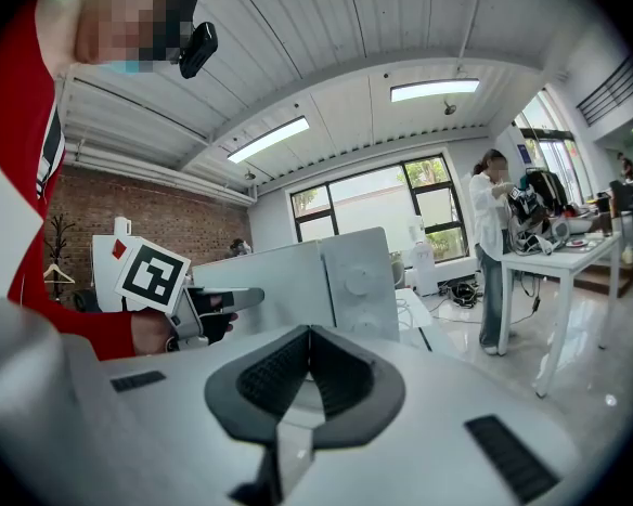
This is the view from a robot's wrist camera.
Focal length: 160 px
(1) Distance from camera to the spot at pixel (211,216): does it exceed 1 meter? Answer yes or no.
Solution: Yes.
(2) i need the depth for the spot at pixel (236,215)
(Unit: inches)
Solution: Approx. 133.8 inches.
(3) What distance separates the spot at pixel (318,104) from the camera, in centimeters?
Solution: Approx. 161.1 centimeters.
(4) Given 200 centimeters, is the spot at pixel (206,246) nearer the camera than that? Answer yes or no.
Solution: No.
